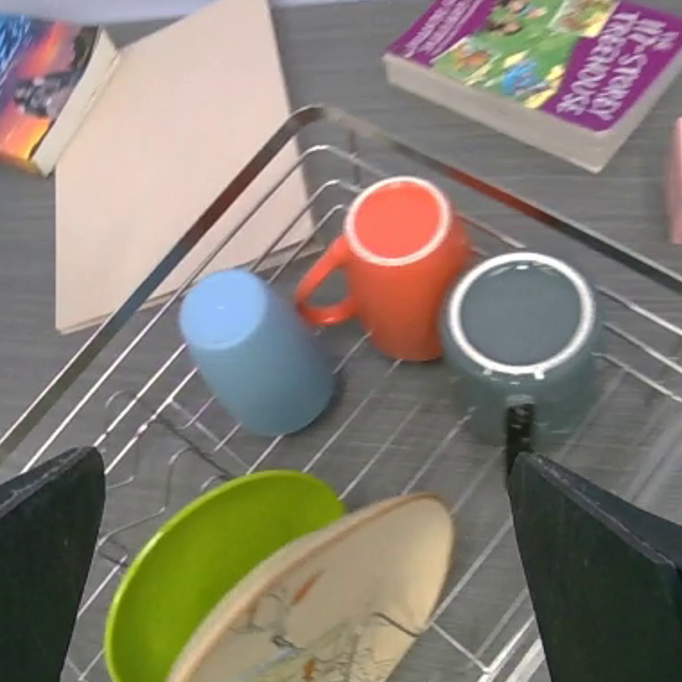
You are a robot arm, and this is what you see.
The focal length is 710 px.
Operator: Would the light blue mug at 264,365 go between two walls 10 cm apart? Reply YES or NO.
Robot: YES.
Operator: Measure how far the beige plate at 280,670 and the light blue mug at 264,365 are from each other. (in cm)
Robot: Around 15.9 cm.
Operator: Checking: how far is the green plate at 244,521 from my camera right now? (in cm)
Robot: Around 35.9 cm.
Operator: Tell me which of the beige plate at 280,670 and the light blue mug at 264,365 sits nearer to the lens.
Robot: The beige plate.
